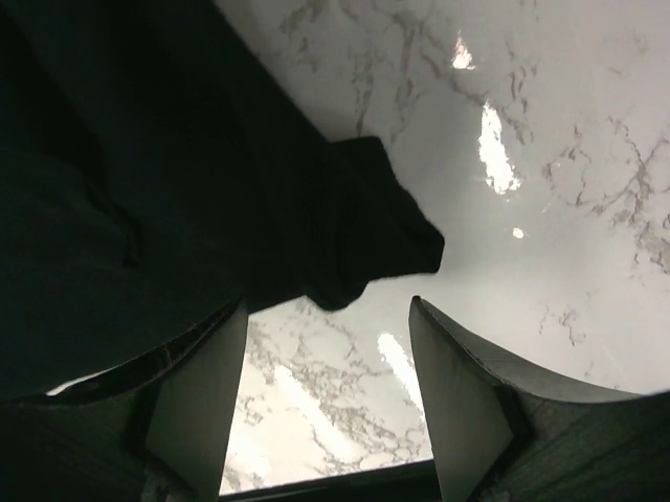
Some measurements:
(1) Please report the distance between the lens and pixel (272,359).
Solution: About 19.8 centimeters
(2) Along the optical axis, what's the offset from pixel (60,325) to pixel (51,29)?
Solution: About -7.1 centimeters
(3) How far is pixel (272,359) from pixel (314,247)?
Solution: About 8.5 centimeters
